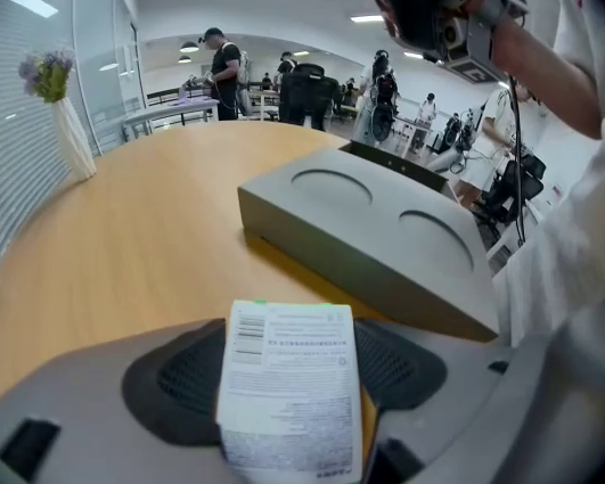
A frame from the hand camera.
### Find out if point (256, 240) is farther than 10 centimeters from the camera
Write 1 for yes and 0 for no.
1

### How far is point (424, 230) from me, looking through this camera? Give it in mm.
About 166 millimeters.

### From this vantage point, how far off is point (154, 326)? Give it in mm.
About 109 millimeters.

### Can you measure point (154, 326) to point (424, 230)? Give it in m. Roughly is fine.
About 0.28 meters.

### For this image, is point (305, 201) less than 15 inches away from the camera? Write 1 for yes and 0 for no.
1

